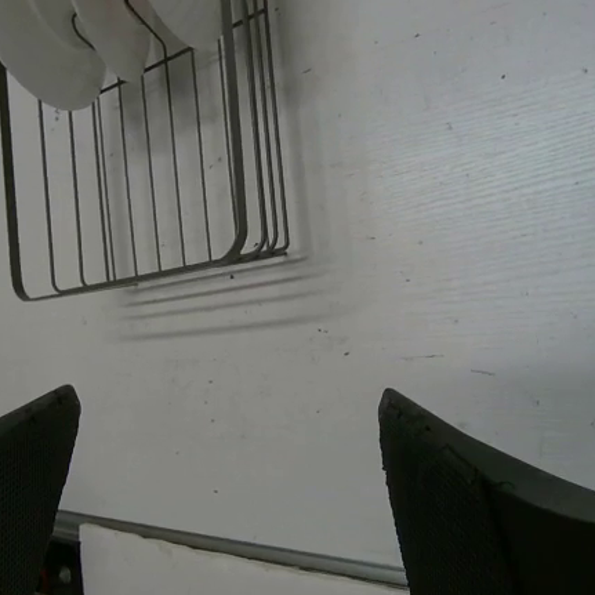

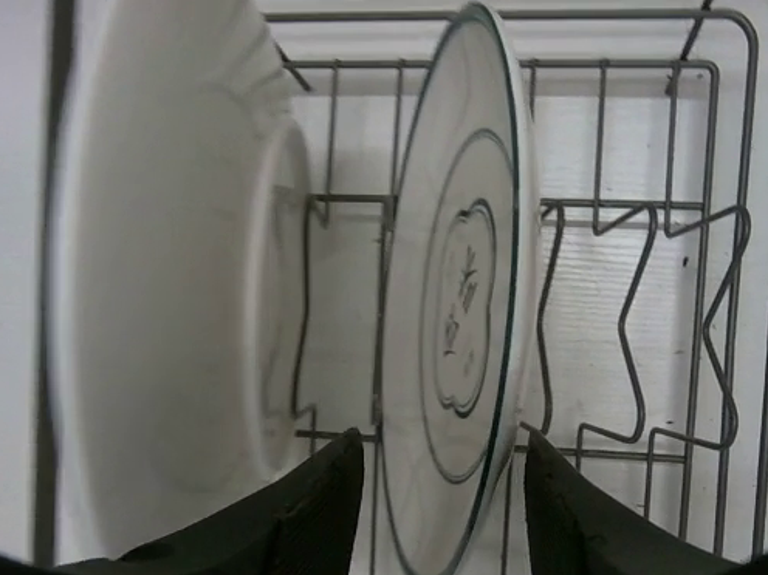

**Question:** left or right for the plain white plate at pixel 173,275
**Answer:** Left.

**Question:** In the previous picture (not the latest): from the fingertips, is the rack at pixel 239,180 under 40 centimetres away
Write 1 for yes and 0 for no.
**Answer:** 1

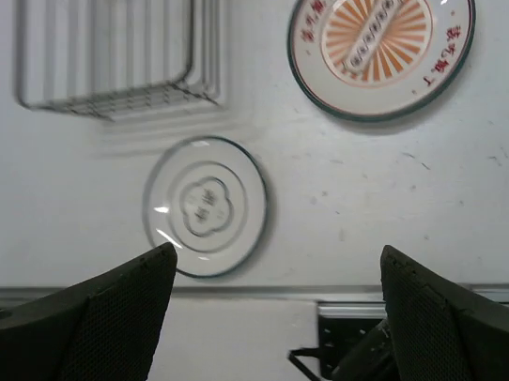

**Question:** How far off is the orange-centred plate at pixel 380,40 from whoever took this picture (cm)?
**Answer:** 41.3 centimetres.

